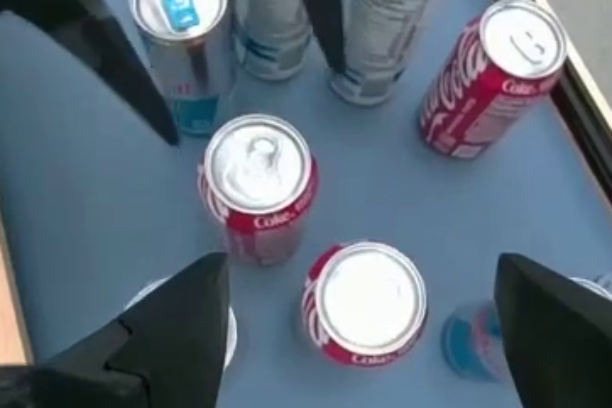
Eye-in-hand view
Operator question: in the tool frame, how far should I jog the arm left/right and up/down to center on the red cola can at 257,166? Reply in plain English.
Aligning the claw with the red cola can at 257,166 in gripper coordinates takes 4 cm left and 3 cm down.
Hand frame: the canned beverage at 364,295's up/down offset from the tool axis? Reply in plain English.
In tool coordinates, the vertical delta from the gripper's pointing axis to the canned beverage at 364,295 is 9 cm down.
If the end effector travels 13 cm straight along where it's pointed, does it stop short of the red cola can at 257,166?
yes
